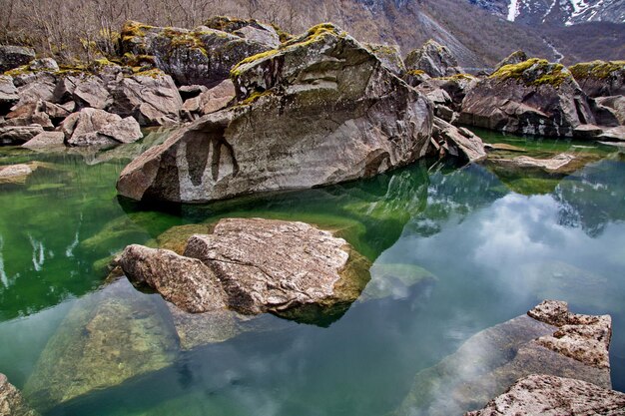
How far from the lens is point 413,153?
18.7m

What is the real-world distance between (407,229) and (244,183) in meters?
5.76

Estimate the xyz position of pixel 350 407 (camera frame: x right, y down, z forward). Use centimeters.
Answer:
(51, 266, 516)

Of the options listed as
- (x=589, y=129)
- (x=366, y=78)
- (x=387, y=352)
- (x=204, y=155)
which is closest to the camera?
(x=387, y=352)

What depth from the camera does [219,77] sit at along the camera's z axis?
130 feet

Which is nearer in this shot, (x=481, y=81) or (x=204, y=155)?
(x=204, y=155)

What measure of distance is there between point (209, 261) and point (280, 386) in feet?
9.71

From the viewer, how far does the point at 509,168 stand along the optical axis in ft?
62.5

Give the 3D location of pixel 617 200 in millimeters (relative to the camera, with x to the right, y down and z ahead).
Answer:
(11573, -303, 14719)

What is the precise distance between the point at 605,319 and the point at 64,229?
12888 millimetres

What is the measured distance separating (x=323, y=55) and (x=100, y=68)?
32263 millimetres

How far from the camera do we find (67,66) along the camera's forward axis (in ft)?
123

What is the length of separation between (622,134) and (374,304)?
29.4m

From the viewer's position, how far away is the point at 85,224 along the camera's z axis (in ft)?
37.9

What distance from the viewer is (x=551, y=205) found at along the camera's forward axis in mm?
14078

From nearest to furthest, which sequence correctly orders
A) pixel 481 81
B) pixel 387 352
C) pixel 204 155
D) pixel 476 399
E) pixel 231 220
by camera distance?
pixel 476 399
pixel 387 352
pixel 231 220
pixel 204 155
pixel 481 81

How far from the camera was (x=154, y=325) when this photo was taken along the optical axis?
6.55 metres

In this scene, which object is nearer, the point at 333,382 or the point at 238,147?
the point at 333,382

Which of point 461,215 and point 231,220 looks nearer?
point 231,220

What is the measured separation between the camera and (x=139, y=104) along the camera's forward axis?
31500 mm

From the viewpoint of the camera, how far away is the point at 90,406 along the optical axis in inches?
201

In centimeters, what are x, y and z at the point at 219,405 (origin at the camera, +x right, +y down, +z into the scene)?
(-126, 266, 522)

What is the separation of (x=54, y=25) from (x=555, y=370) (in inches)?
2457
